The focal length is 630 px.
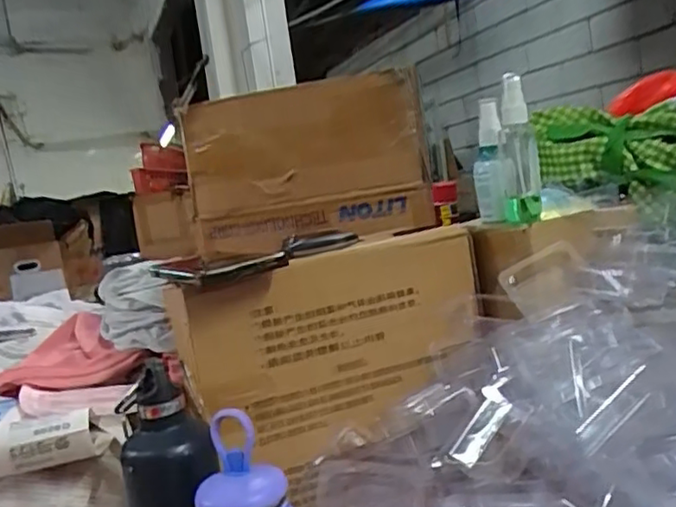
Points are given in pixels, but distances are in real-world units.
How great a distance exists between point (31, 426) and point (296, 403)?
0.716 feet

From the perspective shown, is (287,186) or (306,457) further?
(287,186)

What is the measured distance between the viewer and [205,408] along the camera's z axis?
1.928ft

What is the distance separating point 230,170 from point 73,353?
329 mm

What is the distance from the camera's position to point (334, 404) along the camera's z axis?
594 millimetres

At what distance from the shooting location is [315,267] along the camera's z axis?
0.58 m

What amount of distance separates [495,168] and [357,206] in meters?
0.25

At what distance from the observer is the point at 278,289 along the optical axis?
21.76 inches

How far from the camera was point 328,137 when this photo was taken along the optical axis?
0.88 meters

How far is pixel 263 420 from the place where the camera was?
0.57m

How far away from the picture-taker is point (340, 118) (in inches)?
34.47

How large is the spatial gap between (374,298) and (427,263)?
64 millimetres

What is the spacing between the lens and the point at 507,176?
632 mm

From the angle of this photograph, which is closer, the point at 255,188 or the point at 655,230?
the point at 655,230

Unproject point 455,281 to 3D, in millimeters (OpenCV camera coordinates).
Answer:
(116, 28, 623)

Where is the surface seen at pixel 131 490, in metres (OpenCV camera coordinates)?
(-0.155, 0.179, 0.478)

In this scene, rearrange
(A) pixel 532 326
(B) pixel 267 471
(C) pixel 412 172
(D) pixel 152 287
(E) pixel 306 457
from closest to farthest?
1. (B) pixel 267 471
2. (A) pixel 532 326
3. (E) pixel 306 457
4. (D) pixel 152 287
5. (C) pixel 412 172

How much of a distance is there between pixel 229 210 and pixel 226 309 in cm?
33.8

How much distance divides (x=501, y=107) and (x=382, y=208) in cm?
27.5

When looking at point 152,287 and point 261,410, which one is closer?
point 261,410

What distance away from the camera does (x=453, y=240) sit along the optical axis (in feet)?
2.07

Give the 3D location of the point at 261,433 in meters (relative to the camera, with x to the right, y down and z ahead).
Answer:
(-0.069, 0.161, 0.571)

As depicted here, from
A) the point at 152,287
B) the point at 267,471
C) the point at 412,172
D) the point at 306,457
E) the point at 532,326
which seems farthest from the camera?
the point at 412,172
